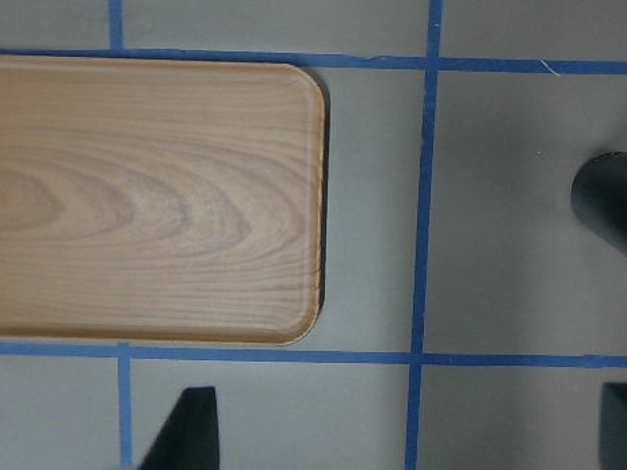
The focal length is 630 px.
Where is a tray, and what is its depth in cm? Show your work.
Pixel: (115, 199)
Edge pixels: (118, 337), (126, 60)
Size in the image = sqrt((126 - 118)^2 + (337 - 60)^2) = 277 px
Physical size ≈ 22.5 cm
Distance = focal length * physical size / size in the image = 630 * 22.5 / 277 = 51.2 cm
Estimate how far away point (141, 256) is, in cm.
50.6
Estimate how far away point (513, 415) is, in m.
0.53
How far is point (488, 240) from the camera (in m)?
0.51
